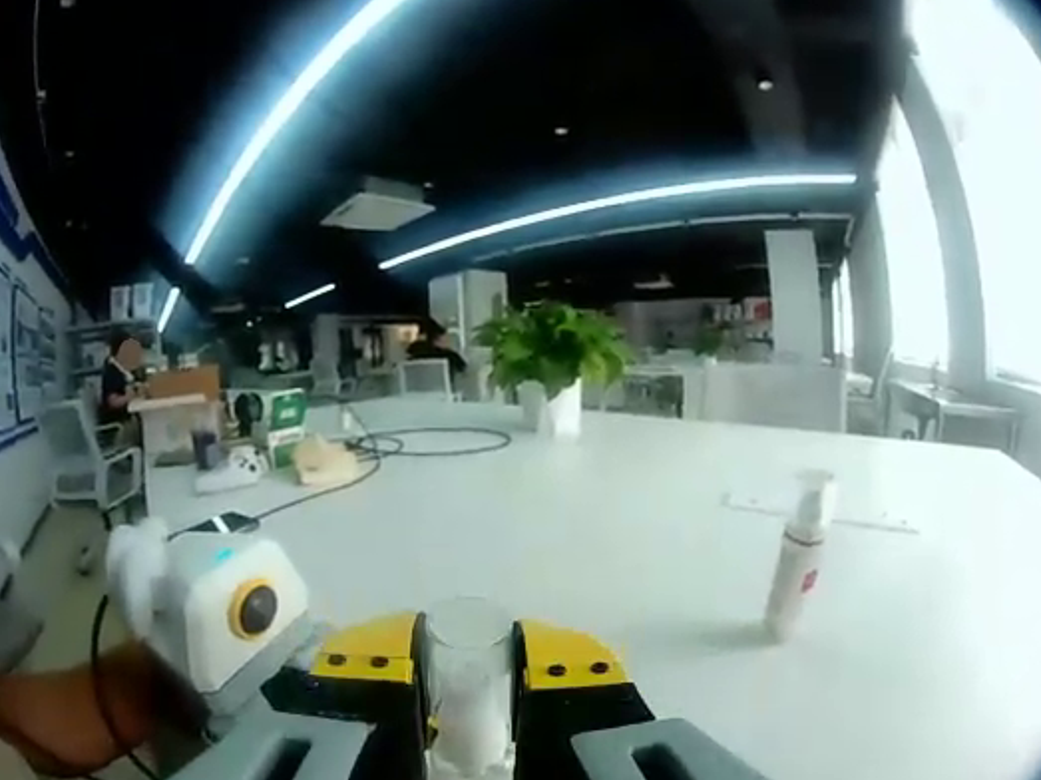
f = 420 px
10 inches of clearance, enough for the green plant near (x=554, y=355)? Yep
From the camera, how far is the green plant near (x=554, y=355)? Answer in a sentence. Measured from the camera, the green plant near (x=554, y=355) is 877 millimetres away.
